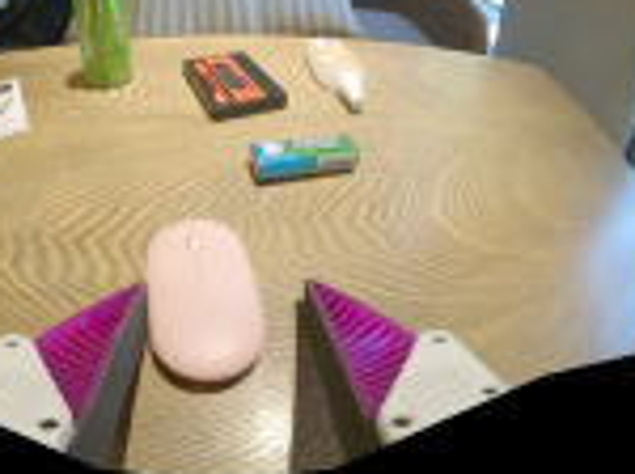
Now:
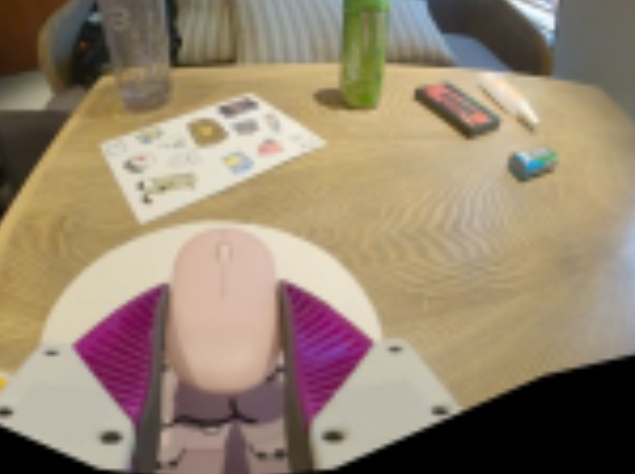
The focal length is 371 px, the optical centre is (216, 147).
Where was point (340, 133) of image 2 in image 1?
[54, 116]
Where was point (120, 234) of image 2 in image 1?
out of view
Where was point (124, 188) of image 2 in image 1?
out of view
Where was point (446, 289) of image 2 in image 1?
[11, 310]
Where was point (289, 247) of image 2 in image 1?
out of view
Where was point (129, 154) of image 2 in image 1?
out of view
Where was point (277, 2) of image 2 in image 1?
out of view
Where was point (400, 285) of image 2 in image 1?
out of view
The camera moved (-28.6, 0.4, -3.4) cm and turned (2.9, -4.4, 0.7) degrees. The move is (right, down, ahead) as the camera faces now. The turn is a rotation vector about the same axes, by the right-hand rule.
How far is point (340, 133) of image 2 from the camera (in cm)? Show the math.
Match in image 1: (54, 116)
Lens distortion: too large to triangulate
Estimated depth ≈ 41.3 cm
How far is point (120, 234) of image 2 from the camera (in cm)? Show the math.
Match in image 1: out of view, so can't triangulate
Estimated depth ≈ 31.1 cm
